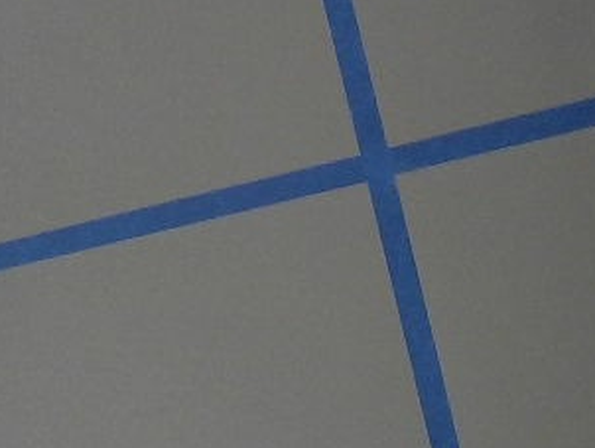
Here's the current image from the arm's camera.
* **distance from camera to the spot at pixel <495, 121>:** 318 millimetres
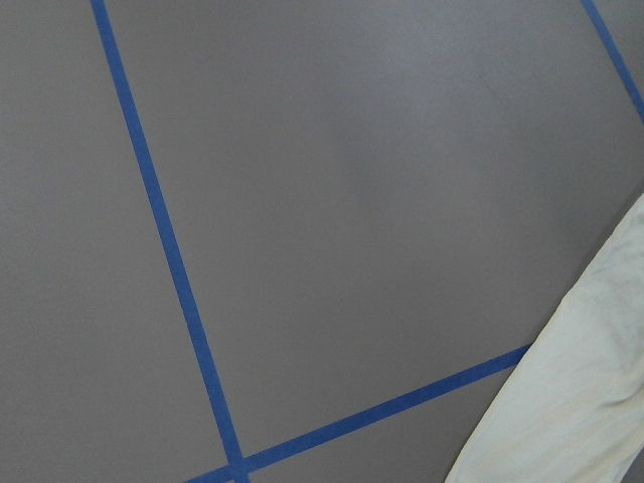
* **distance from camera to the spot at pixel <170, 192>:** 340 millimetres
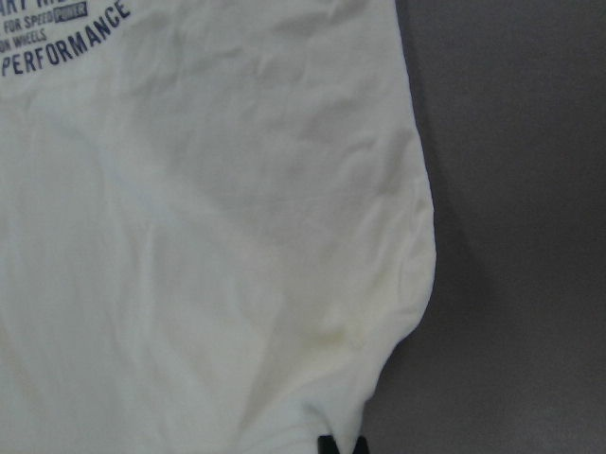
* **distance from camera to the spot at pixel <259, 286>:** 210 millimetres
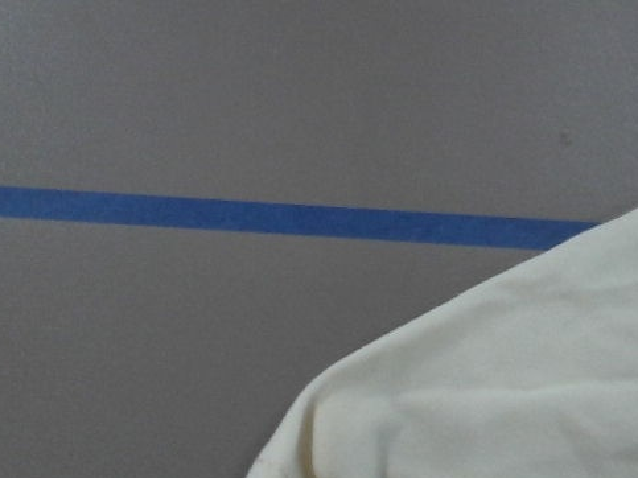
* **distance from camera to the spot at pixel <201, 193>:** 188 millimetres
